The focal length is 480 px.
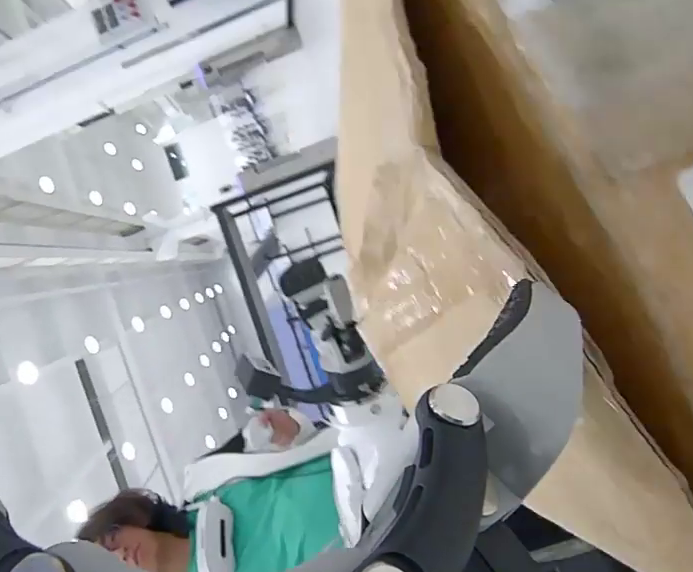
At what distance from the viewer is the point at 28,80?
3.903m

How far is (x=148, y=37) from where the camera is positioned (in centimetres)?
431.8

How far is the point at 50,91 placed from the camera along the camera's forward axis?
4043mm

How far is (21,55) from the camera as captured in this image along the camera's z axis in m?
3.850

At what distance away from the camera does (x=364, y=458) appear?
21.41 inches

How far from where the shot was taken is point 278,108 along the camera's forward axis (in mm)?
6140
